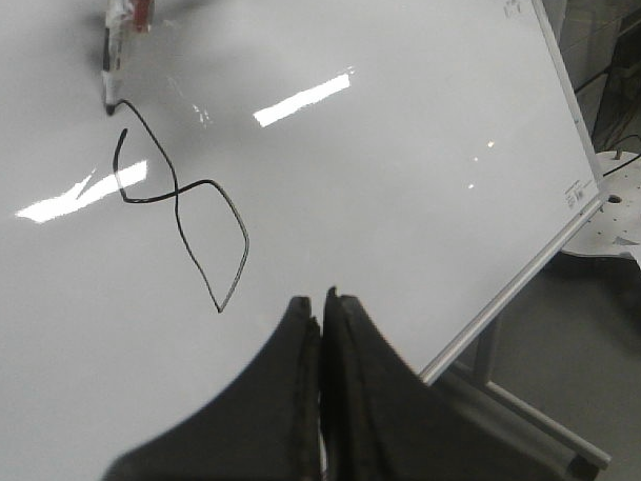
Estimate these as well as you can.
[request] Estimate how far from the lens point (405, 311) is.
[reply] 0.516 metres
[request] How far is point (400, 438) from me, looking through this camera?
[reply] 0.066 metres
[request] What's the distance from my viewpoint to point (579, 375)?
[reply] 1.413 metres
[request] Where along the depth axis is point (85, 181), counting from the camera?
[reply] 0.368 metres
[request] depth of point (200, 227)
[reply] 0.410 metres
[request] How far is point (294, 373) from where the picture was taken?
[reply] 0.085 metres
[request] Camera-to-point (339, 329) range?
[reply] 0.103 metres
